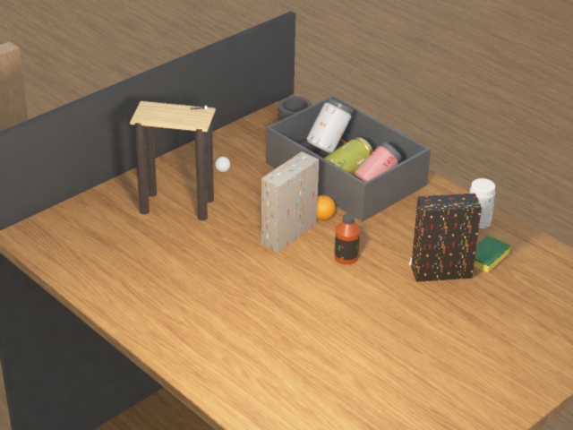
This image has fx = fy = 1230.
the bottle at (346, 240) camera depth ... 308 centimeters
the box at (289, 202) distance to camera ... 311 centimeters
closer: the spot at pixel (174, 376) or the spot at pixel (77, 399) ... The spot at pixel (174, 376)
camera depth of the jar at (378, 162) ... 333 centimeters
the spot at pixel (44, 318) z distance from camera ... 349 centimeters
viewer distance to the spot at pixel (272, 153) ... 345 centimeters
the spot at pixel (142, 49) camera distance ... 590 centimeters
